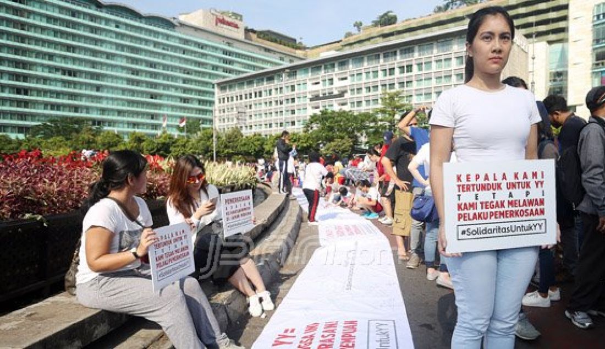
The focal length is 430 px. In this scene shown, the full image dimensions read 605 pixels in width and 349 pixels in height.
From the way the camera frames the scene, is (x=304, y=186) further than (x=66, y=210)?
Yes

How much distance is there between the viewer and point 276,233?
296 inches

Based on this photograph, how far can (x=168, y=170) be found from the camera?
7750 mm

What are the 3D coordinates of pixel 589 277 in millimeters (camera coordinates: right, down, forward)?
(2494, 890, 3709)

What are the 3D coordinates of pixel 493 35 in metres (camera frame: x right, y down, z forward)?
(1.00, -0.73, 2.25)

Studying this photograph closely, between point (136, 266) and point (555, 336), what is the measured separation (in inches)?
136

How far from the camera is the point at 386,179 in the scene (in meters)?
9.60

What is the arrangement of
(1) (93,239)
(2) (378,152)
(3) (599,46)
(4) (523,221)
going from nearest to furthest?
(4) (523,221), (1) (93,239), (2) (378,152), (3) (599,46)

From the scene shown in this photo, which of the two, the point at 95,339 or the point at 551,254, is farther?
the point at 551,254

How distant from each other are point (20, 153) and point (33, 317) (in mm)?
3704

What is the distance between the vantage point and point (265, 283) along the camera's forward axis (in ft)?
16.9

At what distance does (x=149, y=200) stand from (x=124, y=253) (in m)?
2.86

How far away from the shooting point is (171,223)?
4195 millimetres

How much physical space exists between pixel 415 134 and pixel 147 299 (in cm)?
440

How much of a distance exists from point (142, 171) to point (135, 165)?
83mm

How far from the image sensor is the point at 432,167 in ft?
7.55

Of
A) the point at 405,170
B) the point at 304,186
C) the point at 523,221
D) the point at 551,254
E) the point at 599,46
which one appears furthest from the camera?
the point at 599,46

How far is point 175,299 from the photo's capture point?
2.98m

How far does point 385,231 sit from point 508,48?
23.1ft

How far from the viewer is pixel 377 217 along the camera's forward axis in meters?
11.3

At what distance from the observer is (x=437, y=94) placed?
76.8 meters

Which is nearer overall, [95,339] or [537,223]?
[537,223]

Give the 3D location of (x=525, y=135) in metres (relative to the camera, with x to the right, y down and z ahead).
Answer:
(1.19, -0.21, 2.28)
